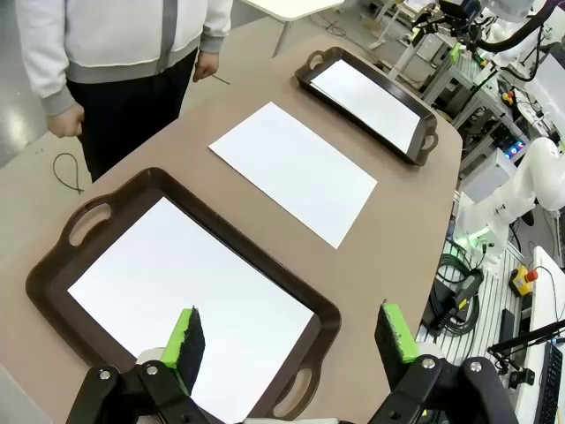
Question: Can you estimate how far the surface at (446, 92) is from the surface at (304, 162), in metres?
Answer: Estimated: 2.32 metres.

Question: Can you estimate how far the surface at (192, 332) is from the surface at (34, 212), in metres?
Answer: Estimated: 1.57 metres.

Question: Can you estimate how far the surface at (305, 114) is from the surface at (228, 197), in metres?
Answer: Estimated: 0.30 metres.

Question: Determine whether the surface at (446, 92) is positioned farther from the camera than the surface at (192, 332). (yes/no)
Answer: yes

